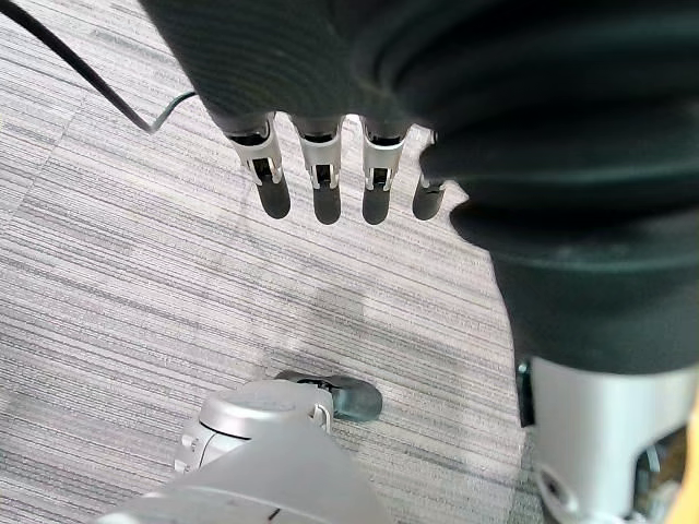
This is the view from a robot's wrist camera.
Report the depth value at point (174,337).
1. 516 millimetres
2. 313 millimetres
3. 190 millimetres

1

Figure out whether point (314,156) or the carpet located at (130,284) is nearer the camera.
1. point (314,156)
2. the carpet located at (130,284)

1

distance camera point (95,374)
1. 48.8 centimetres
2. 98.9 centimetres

1

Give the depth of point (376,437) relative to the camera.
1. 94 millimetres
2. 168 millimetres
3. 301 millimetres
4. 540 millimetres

4

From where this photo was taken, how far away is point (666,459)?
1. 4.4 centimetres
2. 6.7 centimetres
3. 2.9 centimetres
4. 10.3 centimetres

1

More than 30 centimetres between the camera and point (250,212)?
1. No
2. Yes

2

